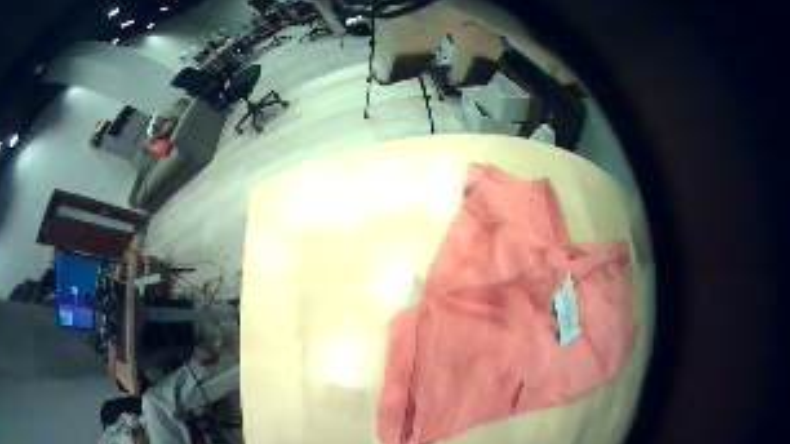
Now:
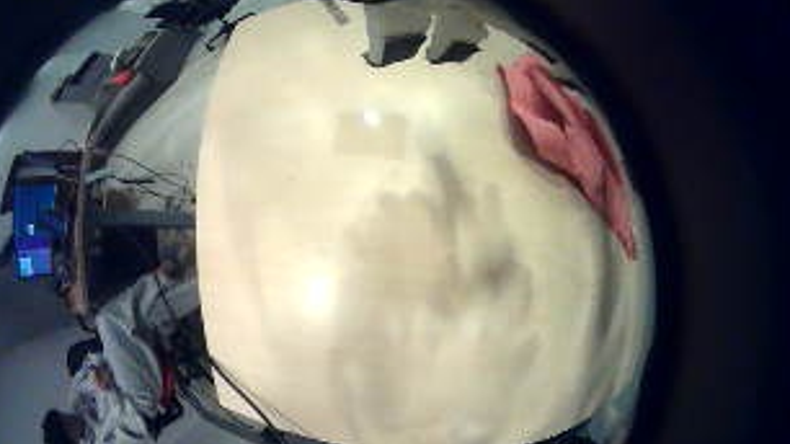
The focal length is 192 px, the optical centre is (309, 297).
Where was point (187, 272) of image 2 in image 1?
[219, 360]
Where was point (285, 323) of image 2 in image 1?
out of view
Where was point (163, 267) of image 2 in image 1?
[201, 356]
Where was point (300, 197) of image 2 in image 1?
[305, 423]
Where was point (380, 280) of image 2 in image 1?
out of view
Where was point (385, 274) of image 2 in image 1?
out of view
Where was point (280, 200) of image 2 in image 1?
[294, 420]
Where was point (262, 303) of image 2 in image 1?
out of view
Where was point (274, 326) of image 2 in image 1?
out of view
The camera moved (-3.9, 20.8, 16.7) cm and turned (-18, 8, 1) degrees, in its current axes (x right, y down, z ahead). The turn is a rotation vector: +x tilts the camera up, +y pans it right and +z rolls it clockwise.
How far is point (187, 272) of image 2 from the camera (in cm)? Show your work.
Match in image 1: (219, 360)
Lens distortion: too large to triangulate
Estimated depth ≈ 113.8 cm
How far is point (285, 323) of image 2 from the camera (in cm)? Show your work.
Match in image 1: out of view, so can't triangulate
Estimated depth ≈ 20.3 cm
